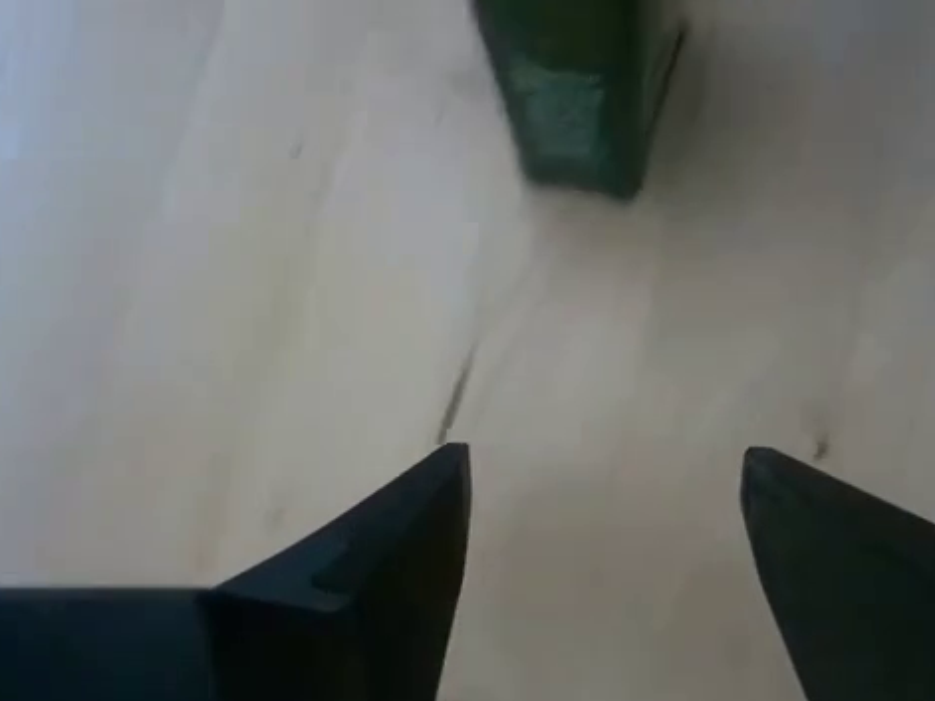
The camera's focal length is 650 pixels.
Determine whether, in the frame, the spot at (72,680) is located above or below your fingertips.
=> Below
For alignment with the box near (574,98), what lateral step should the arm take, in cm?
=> Left by 0.2 centimetres
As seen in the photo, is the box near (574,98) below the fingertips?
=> No
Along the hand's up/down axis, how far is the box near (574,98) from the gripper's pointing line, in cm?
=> Up by 6.1 centimetres
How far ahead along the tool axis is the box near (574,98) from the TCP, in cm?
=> 3.9 centimetres
